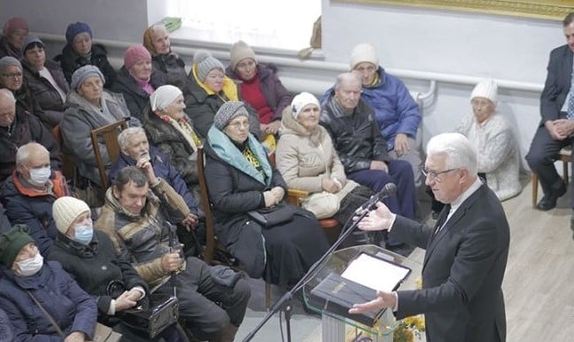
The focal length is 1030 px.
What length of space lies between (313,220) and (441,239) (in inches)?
93.4

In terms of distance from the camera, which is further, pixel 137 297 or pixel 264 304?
pixel 264 304

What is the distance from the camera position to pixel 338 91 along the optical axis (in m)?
6.61

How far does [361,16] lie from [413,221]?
12.0 feet

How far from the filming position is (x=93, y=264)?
4934 millimetres

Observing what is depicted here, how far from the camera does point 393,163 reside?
6734 mm

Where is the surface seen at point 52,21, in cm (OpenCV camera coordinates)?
(-194, -123, 852)

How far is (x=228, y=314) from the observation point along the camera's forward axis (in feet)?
17.8

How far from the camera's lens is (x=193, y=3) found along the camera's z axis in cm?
835

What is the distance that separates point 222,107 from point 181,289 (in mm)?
1163

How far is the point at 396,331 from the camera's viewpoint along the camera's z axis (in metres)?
4.33

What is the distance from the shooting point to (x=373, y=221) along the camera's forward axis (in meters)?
4.00

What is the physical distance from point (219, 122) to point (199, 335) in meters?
1.29

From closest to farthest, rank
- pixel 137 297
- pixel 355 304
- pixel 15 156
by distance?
pixel 355 304, pixel 137 297, pixel 15 156

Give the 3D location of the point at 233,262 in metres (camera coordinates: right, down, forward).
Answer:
(-0.31, 0.53, 5.99)

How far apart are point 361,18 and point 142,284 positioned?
314 centimetres

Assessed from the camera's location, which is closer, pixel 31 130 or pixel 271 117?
pixel 31 130

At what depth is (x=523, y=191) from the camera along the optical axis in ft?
23.2

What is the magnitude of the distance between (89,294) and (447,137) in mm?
2118

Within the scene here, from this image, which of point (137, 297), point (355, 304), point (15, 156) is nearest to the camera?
point (355, 304)

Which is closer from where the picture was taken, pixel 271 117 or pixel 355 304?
pixel 355 304

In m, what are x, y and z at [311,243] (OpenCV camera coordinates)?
(0.14, 0.42, 5.95)

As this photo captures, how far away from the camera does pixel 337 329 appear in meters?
3.97
